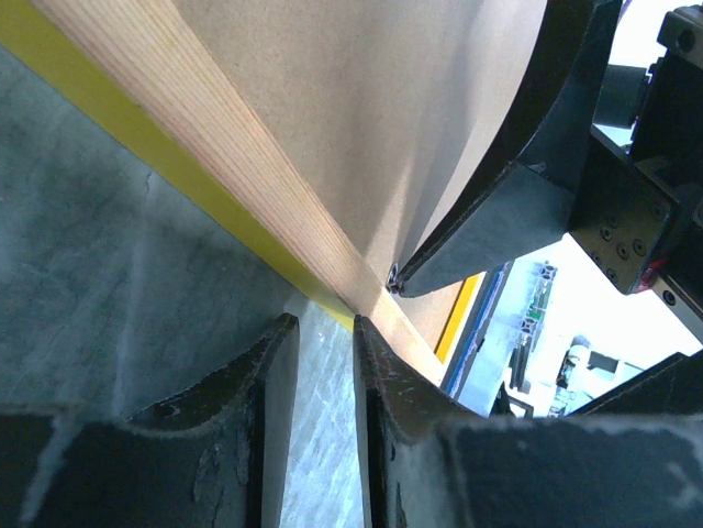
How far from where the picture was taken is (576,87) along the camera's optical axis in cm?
14.7

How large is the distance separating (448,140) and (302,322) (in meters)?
0.11

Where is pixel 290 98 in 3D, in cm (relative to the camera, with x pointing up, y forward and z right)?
(4.1, 11.7, -1.5)

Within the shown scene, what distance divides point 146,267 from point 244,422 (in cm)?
4.3

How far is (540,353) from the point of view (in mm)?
1118

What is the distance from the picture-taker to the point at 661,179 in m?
0.15

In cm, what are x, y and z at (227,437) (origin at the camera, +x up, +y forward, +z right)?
(-2.3, 6.4, -1.7)

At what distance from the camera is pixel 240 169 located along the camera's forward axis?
97 millimetres

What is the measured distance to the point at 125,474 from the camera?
40 millimetres

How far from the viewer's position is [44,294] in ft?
0.27

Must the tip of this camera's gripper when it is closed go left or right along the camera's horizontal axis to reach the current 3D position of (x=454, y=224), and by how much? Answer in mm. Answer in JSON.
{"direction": "right", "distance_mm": 46}

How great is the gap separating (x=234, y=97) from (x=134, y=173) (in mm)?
24

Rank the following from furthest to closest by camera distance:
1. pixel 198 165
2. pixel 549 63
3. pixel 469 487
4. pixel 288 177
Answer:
pixel 549 63 > pixel 288 177 > pixel 198 165 > pixel 469 487

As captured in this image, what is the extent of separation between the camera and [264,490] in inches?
3.47

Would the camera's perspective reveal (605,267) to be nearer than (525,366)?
Yes

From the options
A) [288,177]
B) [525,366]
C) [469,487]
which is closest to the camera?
[469,487]

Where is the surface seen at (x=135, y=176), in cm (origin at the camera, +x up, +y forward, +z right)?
(1.7, 9.0, -4.1)

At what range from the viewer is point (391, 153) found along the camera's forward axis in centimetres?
17.1

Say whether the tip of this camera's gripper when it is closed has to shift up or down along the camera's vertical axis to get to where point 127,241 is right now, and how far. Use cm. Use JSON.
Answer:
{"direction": "up", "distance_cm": 2.3}

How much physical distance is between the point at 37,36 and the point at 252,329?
0.298ft

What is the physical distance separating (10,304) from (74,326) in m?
0.01

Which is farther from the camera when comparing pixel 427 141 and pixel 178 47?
pixel 427 141

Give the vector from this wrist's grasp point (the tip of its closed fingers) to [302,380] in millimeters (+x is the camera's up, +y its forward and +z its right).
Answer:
(-24, 26, -10)

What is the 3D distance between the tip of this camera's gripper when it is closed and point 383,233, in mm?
49

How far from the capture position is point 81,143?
0.258 feet

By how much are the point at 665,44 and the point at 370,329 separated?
0.385ft

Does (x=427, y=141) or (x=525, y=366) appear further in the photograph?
(x=525, y=366)
